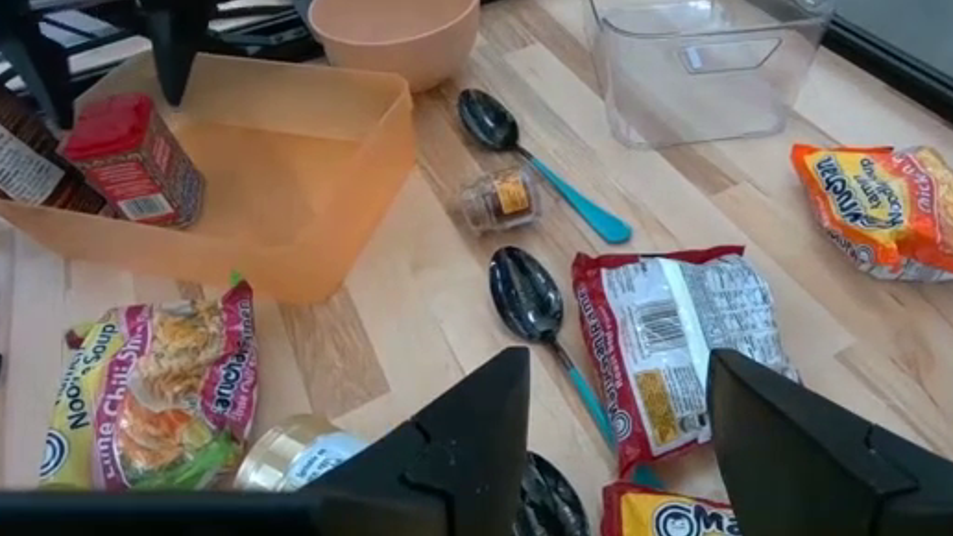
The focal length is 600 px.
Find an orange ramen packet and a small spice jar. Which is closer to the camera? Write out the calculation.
Orange ramen packet: pixel (902, 211), depth ≈ 37.4 cm
Small spice jar: pixel (499, 198), depth ≈ 41.8 cm
Comparison: 37.4 < 41.8
Closer: orange ramen packet
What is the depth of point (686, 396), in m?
0.312
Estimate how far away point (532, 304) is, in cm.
37.8
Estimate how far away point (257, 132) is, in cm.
53.6
